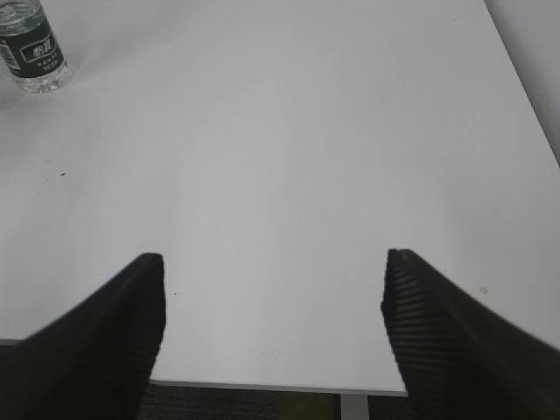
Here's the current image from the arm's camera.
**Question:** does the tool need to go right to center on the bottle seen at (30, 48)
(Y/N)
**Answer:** N

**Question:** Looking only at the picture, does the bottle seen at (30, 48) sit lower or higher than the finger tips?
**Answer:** higher

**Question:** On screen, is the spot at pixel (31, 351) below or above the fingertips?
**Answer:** below

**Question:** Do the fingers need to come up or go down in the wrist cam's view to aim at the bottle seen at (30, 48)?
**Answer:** up

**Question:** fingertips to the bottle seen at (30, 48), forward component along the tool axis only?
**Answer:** 0.37 m

